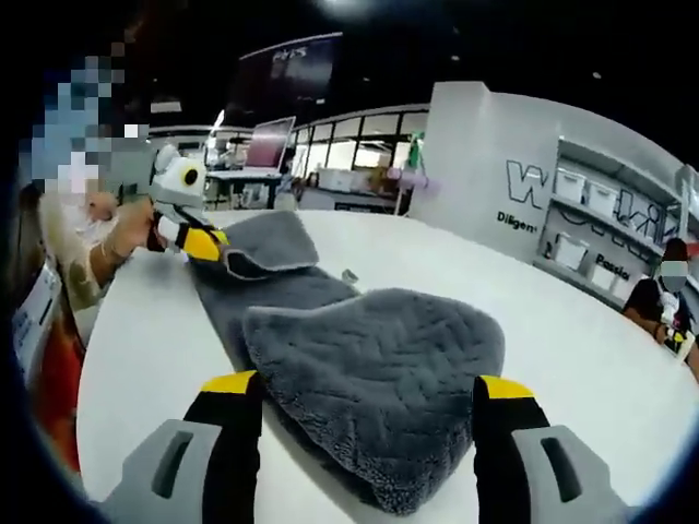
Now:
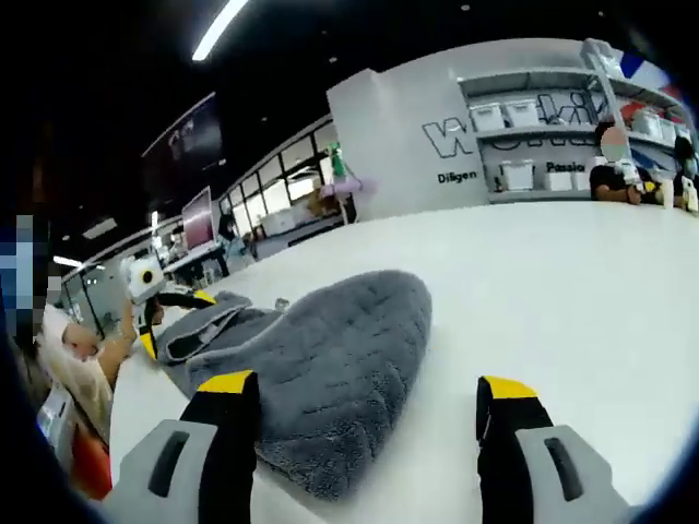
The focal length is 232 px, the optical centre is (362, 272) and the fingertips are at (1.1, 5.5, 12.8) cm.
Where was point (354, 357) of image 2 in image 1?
[445, 387]
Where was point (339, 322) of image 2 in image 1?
[427, 340]
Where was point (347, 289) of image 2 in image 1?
[441, 308]
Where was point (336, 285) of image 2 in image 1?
[427, 296]
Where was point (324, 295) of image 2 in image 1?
[412, 300]
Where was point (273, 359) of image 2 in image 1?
[350, 346]
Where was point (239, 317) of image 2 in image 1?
[305, 270]
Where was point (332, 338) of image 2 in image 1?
[420, 355]
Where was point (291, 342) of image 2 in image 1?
[369, 334]
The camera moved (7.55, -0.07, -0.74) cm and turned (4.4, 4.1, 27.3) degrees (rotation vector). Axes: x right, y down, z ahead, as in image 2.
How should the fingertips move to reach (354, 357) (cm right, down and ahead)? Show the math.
In image 1: (445, 387)
Lens distortion: too large to triangulate
Depth ≈ 13.1 cm
Right of the camera ≈ -0.5 cm
Down from the camera ≈ 5.1 cm
From the fingertips = (right, down, depth) − fingertips = (-0.5, 5.1, 13.1) − (1.1, 5.5, 12.8) = (-1.6, -0.4, 0.3) cm
Between the fingers? yes
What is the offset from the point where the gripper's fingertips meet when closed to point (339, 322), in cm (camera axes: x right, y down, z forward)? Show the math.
In image 1: (427, 340)
Lens distortion: small
Corrected for the turn = (427, 340) rotated by (-4.4, -4.1, -27.3) degrees = (439, 324)
Shift in x = 439 − 339 = 100 px
Pixels from centre = 439 − 362 = 77 px
Depth = (focal length × move right − pixels from centre × move ahead) ÷ shift = (232 × 7.55 − 77 × (-0.74)) ÷ 100 = (1751.6 − (-56.98)) ÷ 100 = 1808.58 ÷ 100 = 18.1 cm
Right of the camera = (x − centre x) × depth ÷ focal length = (339 − 362) × 18.1 ÷ 232 = -1.8 cm
Down from the camera = (y − centre y) × depth ÷ focal length = (322 − 272) × 18.1 ÷ 232 = 3.9 cm
From the fingertips = (right, down, depth) − fingertips = (-1.8, 3.9, 18.1) − (1.1, 5.5, 12.8) = (-2.9, -1.6, 5.3) cm
Between the fingers? no
